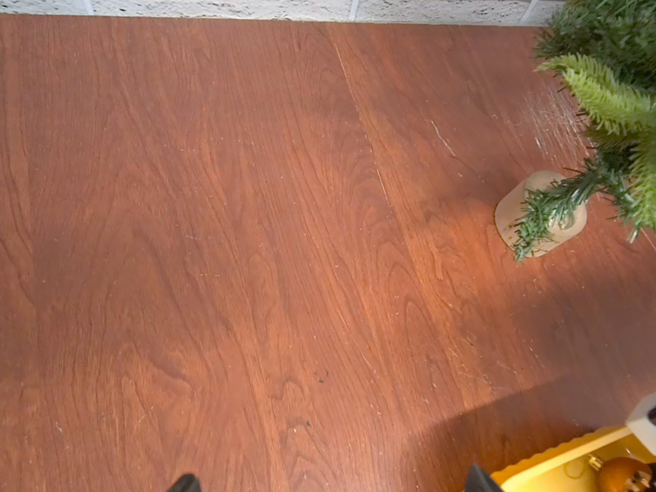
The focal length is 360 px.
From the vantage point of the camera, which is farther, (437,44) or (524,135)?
(437,44)

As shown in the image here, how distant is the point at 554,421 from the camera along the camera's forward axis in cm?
32.5

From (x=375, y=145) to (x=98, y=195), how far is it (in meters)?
0.279

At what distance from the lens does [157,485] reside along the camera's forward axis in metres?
0.246

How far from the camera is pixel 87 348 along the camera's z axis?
0.273 meters

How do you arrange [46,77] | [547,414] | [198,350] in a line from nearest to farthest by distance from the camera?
1. [198,350]
2. [547,414]
3. [46,77]

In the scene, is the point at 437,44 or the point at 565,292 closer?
the point at 565,292

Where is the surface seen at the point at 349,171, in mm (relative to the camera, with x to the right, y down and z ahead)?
(24, -73, 393)

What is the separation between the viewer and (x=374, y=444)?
0.285 metres

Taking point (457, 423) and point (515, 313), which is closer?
point (457, 423)

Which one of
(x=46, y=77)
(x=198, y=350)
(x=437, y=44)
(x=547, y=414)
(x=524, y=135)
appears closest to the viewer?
(x=198, y=350)

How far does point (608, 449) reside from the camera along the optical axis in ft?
1.050

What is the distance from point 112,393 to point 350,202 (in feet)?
0.861

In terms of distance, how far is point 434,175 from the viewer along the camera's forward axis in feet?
1.363

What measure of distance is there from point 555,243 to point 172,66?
44.4 cm

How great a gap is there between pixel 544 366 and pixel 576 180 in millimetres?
170

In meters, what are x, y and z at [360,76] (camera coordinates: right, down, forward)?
(0.040, -0.192, 0.455)

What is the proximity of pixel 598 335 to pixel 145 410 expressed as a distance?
0.447 m

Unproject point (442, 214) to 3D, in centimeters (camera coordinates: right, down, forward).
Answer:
(12.6, -3.1, 39.6)

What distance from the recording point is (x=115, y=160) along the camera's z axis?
1.124 ft

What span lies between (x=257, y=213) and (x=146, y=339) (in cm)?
14.2

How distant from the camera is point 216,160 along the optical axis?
0.365 m

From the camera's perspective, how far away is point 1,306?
274mm
